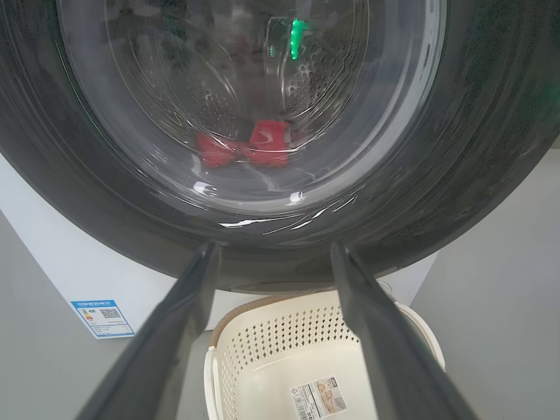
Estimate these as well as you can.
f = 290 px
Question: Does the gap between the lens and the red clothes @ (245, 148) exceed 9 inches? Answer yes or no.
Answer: yes

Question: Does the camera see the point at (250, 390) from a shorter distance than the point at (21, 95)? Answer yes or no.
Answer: no

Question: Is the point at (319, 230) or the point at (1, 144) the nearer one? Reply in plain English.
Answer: The point at (1, 144) is nearer the lens.

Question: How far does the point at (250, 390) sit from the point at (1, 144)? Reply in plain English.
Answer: 18.0 inches or so.

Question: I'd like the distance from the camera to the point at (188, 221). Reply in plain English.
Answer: Depth: 12.9 inches.

